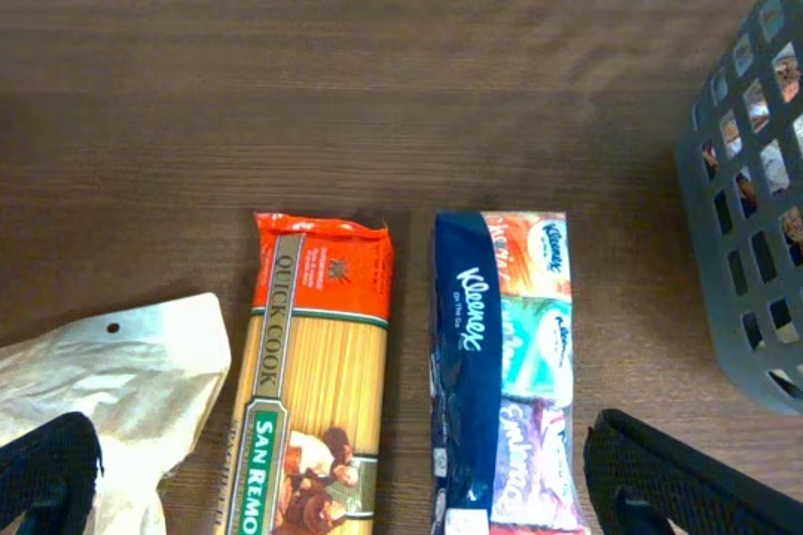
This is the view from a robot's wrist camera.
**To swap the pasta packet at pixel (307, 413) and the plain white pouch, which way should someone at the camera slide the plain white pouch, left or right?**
right

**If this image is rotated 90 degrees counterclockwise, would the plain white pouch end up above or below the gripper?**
below

